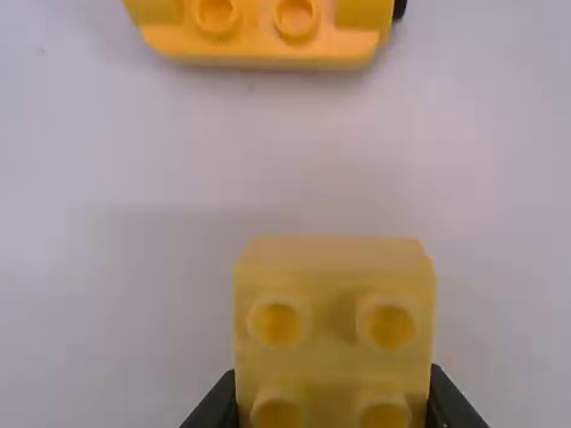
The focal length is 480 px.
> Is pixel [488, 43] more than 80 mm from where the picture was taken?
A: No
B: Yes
B
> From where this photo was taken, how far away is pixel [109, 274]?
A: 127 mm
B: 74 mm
A
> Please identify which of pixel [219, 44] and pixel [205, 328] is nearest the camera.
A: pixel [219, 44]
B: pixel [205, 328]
A
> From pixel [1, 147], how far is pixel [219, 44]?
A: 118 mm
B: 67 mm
B
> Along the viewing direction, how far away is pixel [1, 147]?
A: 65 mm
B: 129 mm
B
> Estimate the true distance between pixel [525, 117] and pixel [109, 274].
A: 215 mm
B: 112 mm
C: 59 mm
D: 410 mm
B
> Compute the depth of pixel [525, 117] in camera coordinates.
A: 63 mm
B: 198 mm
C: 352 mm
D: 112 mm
D
